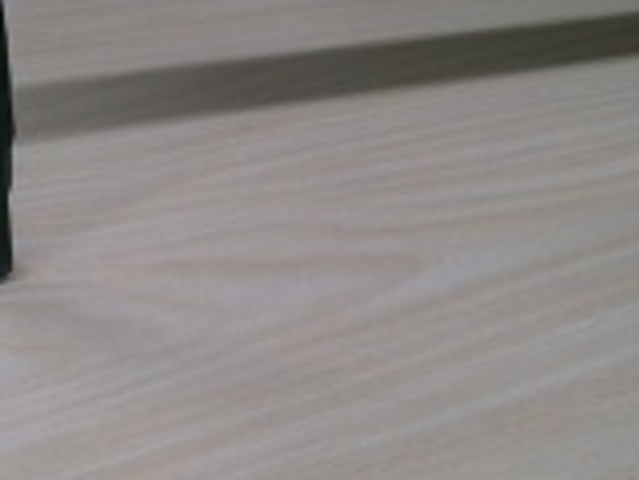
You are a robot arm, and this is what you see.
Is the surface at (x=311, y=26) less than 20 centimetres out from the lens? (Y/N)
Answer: N
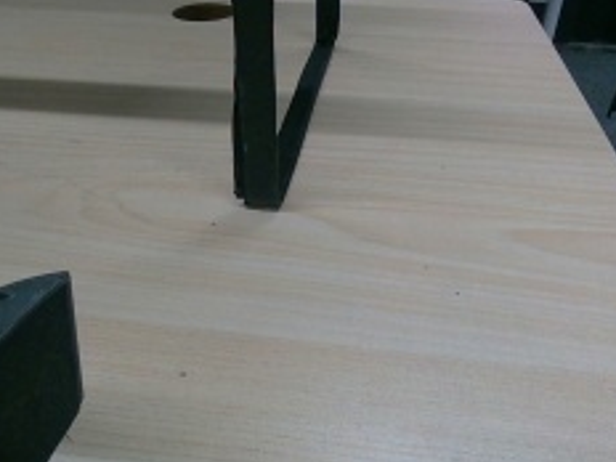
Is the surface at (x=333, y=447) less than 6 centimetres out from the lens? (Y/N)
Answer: N
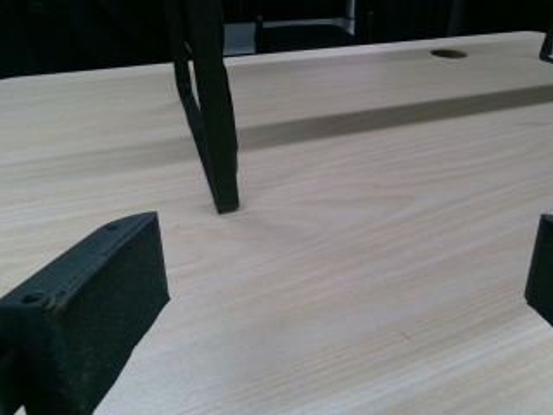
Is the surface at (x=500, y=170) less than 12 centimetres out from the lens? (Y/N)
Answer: N
